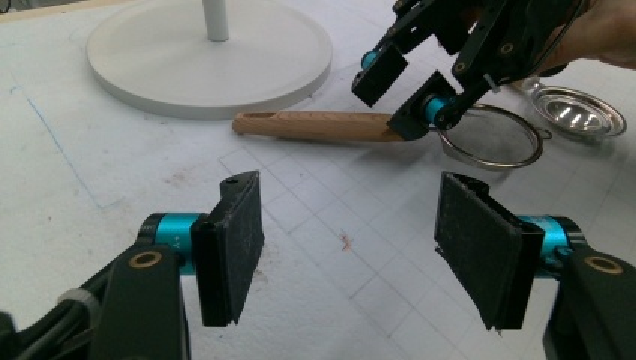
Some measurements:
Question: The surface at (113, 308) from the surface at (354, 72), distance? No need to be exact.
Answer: 0.28 m

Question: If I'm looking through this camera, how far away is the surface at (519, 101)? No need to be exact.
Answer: 0.30 m

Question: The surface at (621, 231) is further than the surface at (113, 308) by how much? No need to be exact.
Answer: 0.15 m

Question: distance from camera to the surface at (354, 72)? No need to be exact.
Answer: 0.30 m

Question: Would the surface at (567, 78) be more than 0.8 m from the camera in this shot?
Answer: no

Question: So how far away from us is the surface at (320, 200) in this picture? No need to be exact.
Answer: 0.20 m

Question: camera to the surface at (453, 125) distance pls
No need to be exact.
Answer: 0.18 m

